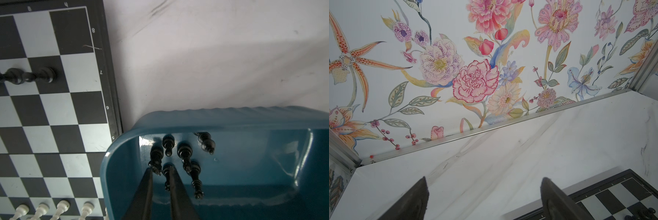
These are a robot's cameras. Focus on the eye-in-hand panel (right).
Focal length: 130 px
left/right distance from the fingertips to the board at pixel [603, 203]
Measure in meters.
right by 0.243 meters
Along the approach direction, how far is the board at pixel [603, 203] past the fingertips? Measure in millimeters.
92 millimeters
